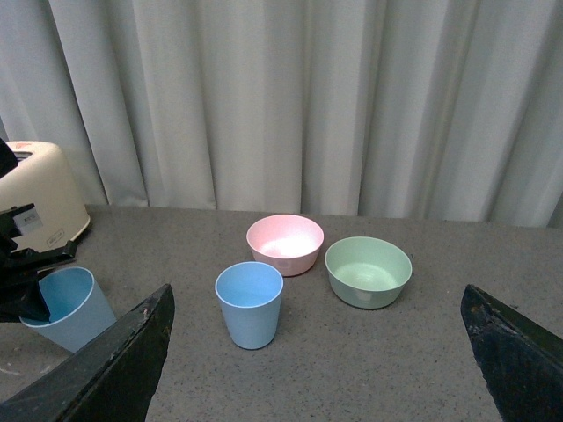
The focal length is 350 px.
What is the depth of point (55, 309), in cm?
39.1
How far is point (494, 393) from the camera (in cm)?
8.7
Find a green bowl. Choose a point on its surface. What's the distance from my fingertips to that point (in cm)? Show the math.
Where the fingertips would meet: at (309, 293), depth ≈ 10.0 cm
Green bowl: at (370, 272), depth ≈ 53.6 cm
Ahead = object depth - fingertip depth = 53.6 - 10.0 = 43.6 cm
Right of the fingertips ≈ 12.8 cm
Down from the fingertips ≈ 6.5 cm
Total distance = √(ahead² + right² + down²) = √(43.6² + 12.8² + 6.5²) = 45.9 cm
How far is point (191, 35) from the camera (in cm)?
54.8
